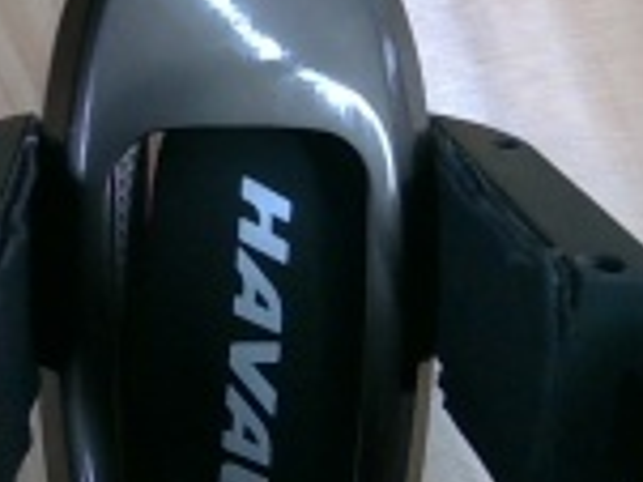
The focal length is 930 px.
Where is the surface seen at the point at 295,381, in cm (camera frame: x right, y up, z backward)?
(-0.3, -1.3, -8.9)

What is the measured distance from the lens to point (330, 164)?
0.09 m

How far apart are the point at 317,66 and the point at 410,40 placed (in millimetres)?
11

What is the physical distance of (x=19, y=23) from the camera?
11.9cm

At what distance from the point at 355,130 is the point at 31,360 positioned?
1.45 inches

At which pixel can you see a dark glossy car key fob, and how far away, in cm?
(232, 266), 8.6 cm

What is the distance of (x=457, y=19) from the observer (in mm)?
127

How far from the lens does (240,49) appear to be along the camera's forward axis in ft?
0.27

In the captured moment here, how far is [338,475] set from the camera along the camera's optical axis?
9.0 centimetres

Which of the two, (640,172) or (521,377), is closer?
(521,377)

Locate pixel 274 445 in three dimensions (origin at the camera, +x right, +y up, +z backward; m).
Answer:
(-0.005, -0.019, -0.089)

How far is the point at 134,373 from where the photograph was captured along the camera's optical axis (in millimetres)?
87

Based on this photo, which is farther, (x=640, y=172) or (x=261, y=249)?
(x=640, y=172)

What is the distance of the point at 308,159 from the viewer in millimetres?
85

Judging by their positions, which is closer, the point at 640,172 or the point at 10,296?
the point at 10,296

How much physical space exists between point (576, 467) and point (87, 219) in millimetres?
45

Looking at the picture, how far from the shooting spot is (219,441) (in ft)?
0.29
